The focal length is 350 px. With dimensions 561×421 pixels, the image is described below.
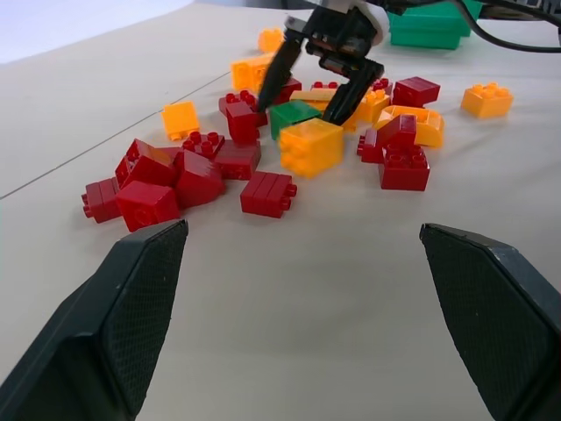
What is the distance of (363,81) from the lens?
0.287m

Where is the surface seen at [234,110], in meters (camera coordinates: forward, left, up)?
(0.305, 0.040, 0.090)

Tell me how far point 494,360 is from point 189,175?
203 millimetres

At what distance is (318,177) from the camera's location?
0.891ft

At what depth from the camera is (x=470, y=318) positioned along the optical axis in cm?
7.7

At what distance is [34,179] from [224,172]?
0.164 m

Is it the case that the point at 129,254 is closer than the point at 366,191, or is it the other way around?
the point at 129,254

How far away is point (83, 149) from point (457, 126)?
0.356 meters

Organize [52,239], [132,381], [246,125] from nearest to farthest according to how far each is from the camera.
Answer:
[132,381] → [52,239] → [246,125]

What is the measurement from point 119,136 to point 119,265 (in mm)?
315

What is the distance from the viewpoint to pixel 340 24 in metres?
0.269

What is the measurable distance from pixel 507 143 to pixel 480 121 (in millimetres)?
43

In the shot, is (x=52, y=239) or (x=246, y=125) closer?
(x=52, y=239)

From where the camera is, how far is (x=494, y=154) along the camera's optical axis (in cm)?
29.2

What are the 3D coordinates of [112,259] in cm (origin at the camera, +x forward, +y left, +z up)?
(7.0, 3.4, -1.0)

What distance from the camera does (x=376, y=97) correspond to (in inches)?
13.03

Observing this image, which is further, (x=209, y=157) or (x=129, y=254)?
(x=209, y=157)

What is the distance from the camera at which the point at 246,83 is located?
16.33 inches

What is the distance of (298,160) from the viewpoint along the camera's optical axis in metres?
0.268

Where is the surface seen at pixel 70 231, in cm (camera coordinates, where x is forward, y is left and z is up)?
(23.7, 14.4, -1.3)

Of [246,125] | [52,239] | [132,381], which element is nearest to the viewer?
[132,381]

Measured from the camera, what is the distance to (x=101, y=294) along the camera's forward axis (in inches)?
2.42
